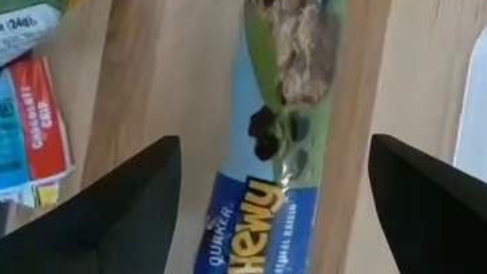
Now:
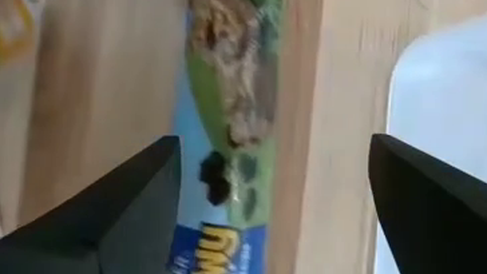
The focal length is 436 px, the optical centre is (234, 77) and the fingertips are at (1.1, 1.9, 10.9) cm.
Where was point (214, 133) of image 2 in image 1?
[266, 89]
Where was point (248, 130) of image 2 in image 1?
[301, 88]
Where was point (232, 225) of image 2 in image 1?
[278, 182]
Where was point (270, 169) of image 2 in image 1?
[324, 130]
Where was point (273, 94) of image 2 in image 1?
[332, 54]
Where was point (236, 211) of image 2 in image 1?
[283, 170]
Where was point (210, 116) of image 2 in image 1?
[263, 72]
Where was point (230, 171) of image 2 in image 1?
[280, 128]
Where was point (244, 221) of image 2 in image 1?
[291, 181]
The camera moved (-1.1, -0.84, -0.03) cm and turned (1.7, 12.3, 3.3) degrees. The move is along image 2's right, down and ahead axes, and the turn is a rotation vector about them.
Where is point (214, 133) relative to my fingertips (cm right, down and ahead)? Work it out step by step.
In image 1: (266, 89)
Lens distortion: small
With the camera's turn undone = (266, 89) rotated by (-1.7, -12.3, -3.3) degrees = (173, 103)
Disparity in x = 173 − 214 = -41 px
Pixels from centre = 173 − 234 = -61 px
Depth = (focal length × move right − pixels from centre × move ahead) / disparity = (436 × (-1.1) − (-61) × (-0.03)) / (-41) = (-479.6 − 1.83) / (-41) = -481.43 / (-41) = 11.7 cm
Right of the camera = (x − centre x) × depth / focal length = (214 − 234) × 11.7 / 436 = -0.5 cm
Down from the camera = (y − centre y) × depth / focal length = (133 − 77) × 11.7 / 436 = 1.5 cm
From the fingertips = (right, down, depth) − fingertips = (-0.5, 1.5, 11.7) − (1.1, 1.9, 10.9) = (-1.6, -0.4, 0.8) cm
Between the fingers? maybe
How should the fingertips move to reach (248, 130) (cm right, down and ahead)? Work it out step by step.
In image 1: (301, 88)
Lens distortion: small
With the camera's turn undone = (301, 88) rotated by (-1.7, -12.3, -3.3) degrees = (208, 100)
Disparity in x = 208 − 248 = -40 px
Pixels from centre = 208 − 234 = -26 px
Depth = (focal length × move right − pixels from centre × move ahead) / disparity = (436 × (-1.1) − (-26) × (-0.03)) / (-40) = (-479.6 − 0.78) / (-40) = -480.38 / (-40) = 12.0 cm
Right of the camera = (x − centre x) × depth / focal length = (248 − 234) × 12.0 / 436 = 0.4 cm
Down from the camera = (y − centre y) × depth / focal length = (130 − 77) × 12.0 / 436 = 1.5 cm
From the fingertips = (right, down, depth) − fingertips = (0.4, 1.5, 12.0) − (1.1, 1.9, 10.9) = (-0.7, -0.4, 1.1) cm
Between the fingers? maybe
